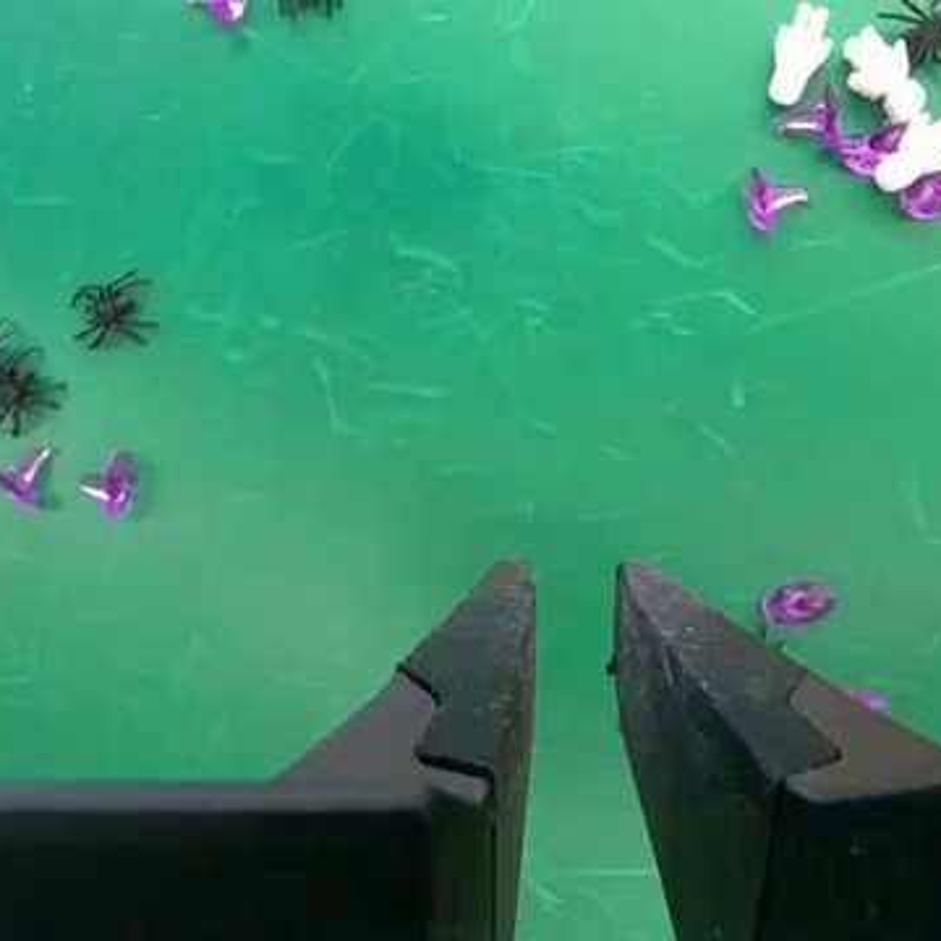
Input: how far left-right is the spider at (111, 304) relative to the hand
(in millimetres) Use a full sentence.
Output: Centering the tool tip on the spider at (111, 304) calls for a sideways translation of 159 mm to the left.
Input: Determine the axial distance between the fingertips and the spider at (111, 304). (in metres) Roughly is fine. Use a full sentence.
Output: Projected onto the approach axis, the distance from the fingertips to the spider at (111, 304) comes to 0.22 m.
